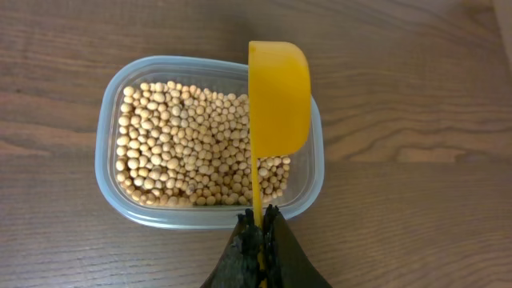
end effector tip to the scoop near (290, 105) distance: 6 centimetres
